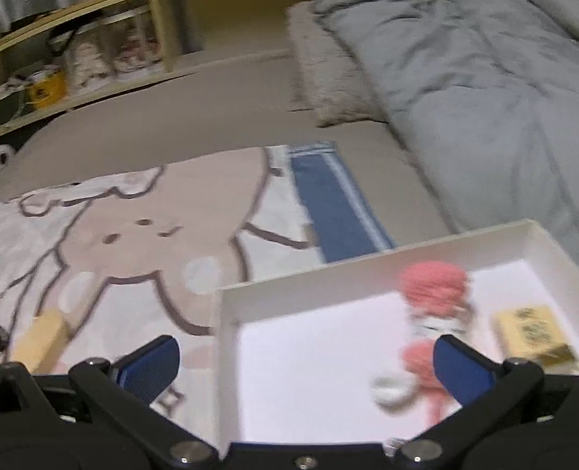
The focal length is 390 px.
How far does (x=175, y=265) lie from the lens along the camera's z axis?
1.489ft

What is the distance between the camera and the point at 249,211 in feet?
1.65

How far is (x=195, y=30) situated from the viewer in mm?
1206

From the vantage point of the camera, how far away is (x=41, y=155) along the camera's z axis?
82.1 centimetres

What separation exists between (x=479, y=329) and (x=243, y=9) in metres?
1.25

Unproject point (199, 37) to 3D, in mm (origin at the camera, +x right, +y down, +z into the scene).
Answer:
(-319, -682, 1224)

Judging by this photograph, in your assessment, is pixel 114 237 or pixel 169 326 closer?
pixel 169 326

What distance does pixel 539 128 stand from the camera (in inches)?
15.24

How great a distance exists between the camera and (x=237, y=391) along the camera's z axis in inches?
12.30

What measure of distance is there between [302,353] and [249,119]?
1.938 feet

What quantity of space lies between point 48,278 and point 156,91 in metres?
0.69

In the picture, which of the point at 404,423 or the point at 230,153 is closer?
the point at 404,423

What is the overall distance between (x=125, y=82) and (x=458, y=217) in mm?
1035

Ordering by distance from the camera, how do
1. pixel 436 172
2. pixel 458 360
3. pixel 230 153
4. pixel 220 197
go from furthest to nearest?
pixel 230 153 > pixel 220 197 > pixel 436 172 > pixel 458 360

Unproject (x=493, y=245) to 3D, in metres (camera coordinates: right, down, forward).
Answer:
(0.202, 0.009, 0.356)

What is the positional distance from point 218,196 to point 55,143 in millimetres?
624

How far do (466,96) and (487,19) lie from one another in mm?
203

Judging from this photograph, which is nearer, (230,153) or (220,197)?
(220,197)

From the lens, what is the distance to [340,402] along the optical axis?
29.3 cm

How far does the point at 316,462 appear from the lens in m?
0.05

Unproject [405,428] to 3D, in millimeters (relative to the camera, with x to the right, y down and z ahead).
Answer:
(86, 147, 264)

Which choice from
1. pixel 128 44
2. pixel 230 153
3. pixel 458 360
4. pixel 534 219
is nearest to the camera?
pixel 458 360

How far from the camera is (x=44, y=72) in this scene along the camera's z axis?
1.03 metres
